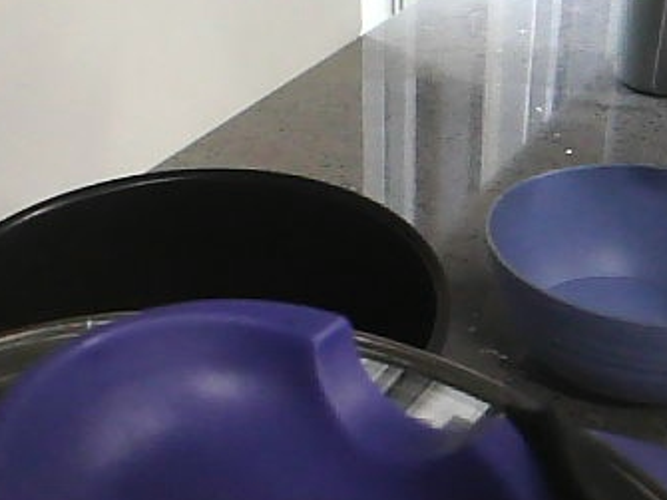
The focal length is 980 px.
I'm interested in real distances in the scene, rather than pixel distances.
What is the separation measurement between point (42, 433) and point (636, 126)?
2.283 ft

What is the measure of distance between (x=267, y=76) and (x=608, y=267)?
35.9 cm

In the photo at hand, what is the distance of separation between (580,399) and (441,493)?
15.61 inches

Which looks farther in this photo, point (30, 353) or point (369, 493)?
point (30, 353)

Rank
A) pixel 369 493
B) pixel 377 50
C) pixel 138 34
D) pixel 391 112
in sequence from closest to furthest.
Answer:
pixel 369 493
pixel 138 34
pixel 391 112
pixel 377 50

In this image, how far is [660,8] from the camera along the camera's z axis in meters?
0.739

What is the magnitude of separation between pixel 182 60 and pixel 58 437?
62.1cm

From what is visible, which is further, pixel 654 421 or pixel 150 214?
pixel 654 421

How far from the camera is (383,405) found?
4.08 inches

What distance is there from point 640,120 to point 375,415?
2.262 ft

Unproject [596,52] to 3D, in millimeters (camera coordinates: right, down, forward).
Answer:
(226, -171, 862)

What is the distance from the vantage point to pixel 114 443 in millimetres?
98

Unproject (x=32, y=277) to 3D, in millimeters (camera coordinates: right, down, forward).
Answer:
(-114, 11, 367)

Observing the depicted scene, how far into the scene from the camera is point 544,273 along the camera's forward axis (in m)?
0.531

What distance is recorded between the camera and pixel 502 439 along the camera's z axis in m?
0.096

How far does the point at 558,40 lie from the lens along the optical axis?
2.911 feet

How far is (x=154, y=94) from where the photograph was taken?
67.5 centimetres

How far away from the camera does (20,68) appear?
56.0 cm

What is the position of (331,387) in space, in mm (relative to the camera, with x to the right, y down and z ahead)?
(0, 14, 102)

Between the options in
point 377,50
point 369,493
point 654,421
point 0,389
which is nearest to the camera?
point 369,493

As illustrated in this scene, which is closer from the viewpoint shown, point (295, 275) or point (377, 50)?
point (295, 275)

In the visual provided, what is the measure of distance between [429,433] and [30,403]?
0.039m

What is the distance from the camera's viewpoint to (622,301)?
52.8cm
